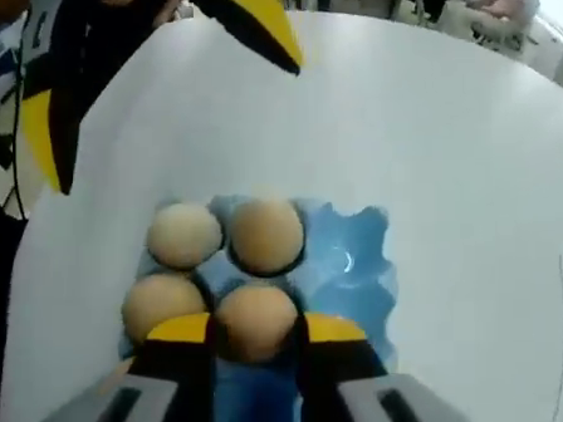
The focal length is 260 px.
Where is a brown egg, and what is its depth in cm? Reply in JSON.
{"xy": [267, 232], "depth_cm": 13.3}
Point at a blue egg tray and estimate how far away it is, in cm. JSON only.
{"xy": [342, 276], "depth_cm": 13.8}
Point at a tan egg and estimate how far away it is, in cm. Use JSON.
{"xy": [185, 234], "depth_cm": 13.8}
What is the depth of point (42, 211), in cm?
21.5
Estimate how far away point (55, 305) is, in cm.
15.9
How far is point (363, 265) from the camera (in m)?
0.139
